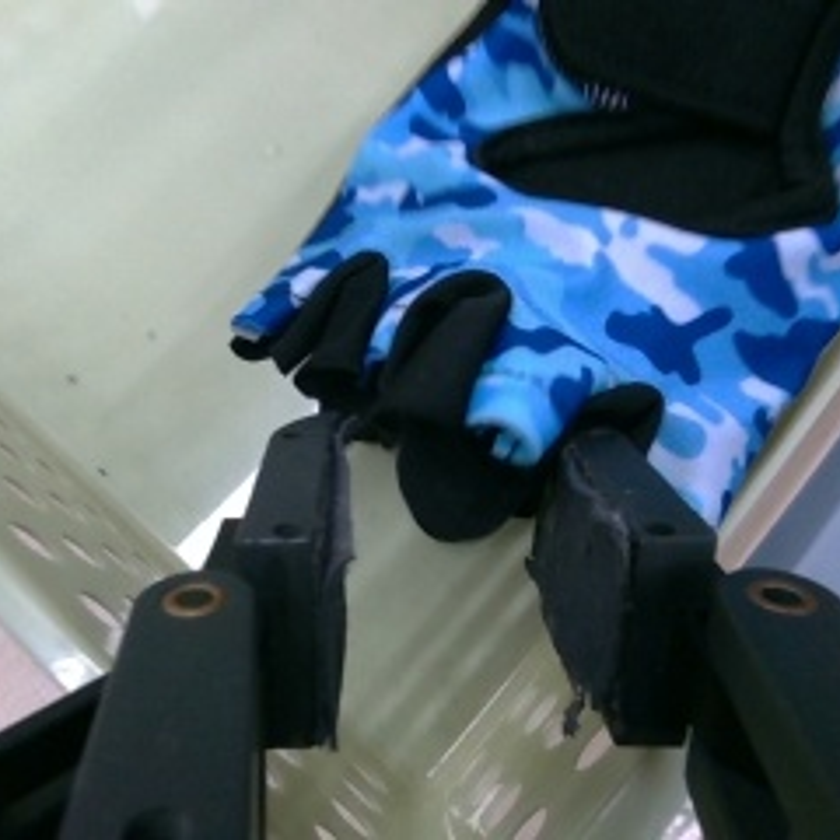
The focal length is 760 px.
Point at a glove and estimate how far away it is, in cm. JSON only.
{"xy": [589, 253], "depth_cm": 13.7}
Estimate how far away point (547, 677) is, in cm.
16.6
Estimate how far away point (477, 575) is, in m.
0.174
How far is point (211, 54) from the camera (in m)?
0.220
